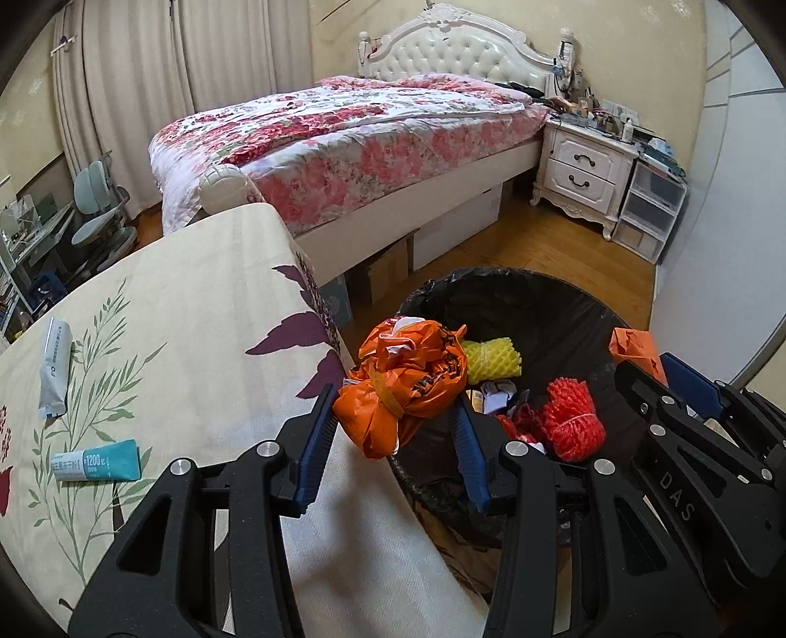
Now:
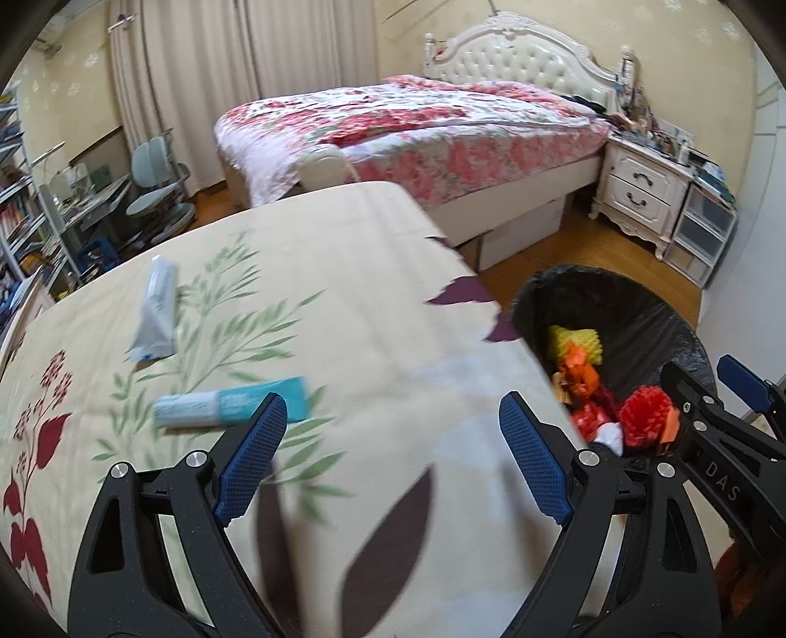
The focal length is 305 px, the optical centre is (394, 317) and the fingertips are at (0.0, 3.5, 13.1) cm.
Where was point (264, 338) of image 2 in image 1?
[118, 398]
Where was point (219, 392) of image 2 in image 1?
[85, 452]
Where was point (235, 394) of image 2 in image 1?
[93, 455]
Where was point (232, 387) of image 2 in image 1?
[94, 447]
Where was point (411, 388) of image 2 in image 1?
[214, 454]
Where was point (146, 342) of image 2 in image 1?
[46, 402]
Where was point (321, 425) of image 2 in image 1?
[146, 486]
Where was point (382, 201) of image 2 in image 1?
[245, 229]
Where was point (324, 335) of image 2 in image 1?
[157, 395]
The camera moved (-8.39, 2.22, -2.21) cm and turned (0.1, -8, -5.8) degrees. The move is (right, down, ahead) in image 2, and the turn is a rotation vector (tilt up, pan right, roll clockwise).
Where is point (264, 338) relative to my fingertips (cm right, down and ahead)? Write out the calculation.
Match in image 1: (118, 398)
Lens distortion: too large to triangulate
Depth by eye ≈ 17.7 cm
Right of the camera ≈ -8.1 cm
Down from the camera ≈ 1.3 cm
From the fingertips = (right, down, depth) − fingertips = (-8.1, 1.3, 17.7) − (0.0, 3.5, 13.1) = (-8.1, -2.2, 4.6) cm
Is that point where the fingertips would close? no
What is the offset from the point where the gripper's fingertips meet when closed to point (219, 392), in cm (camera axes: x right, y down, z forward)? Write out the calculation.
Match in image 1: (85, 452)
Lens distortion: too large to triangulate
Depth by eye ≈ 13.8 cm
Right of the camera ≈ -9.2 cm
Down from the camera ≈ 4.0 cm
From the fingertips = (right, down, depth) − fingertips = (-9.2, 4.0, 13.8) − (0.0, 3.5, 13.1) = (-9.2, 0.5, 0.7) cm
Is that point where the fingertips would close? no
